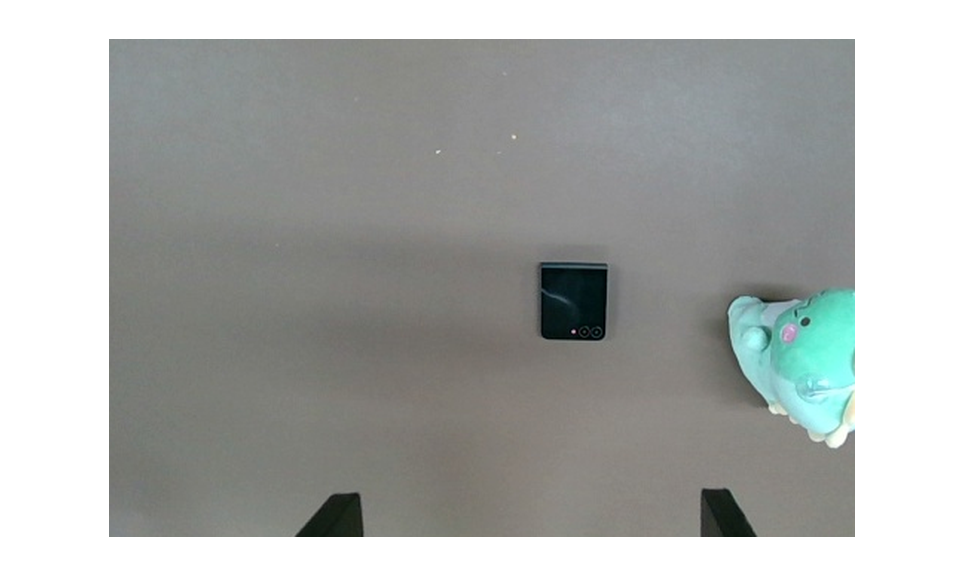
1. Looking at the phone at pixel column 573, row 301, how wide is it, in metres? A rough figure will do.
0.07
